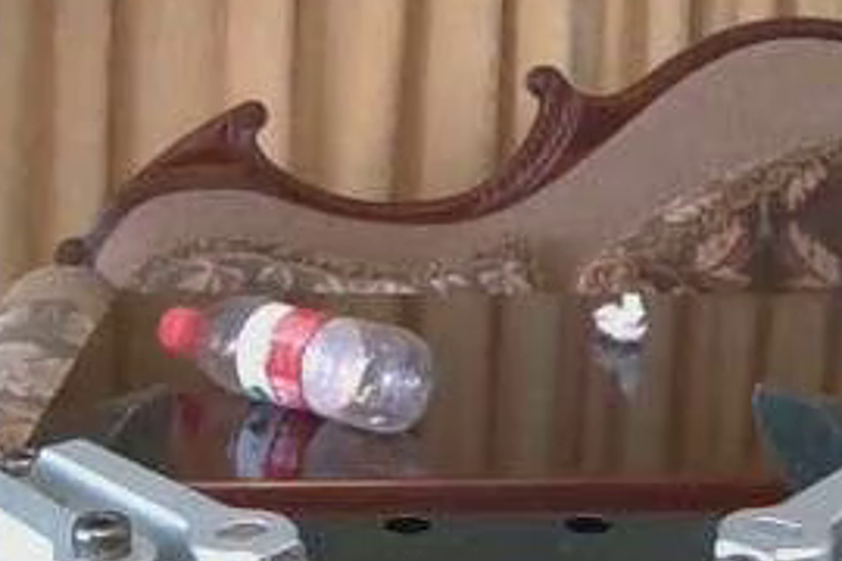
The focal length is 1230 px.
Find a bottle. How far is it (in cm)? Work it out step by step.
Location: (350, 372)
Endpoints: (284, 405), (308, 308)
Apparent size = √((308 − 284)² + (405 − 308)²) = 100 px
Real size ≈ 6.3 cm
Distance = focal length × real size / apparent size = 1230 × 6.3 / 100 = 77.5 cm
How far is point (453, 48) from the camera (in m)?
2.846
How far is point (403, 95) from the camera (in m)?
2.865
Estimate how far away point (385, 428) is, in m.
0.769
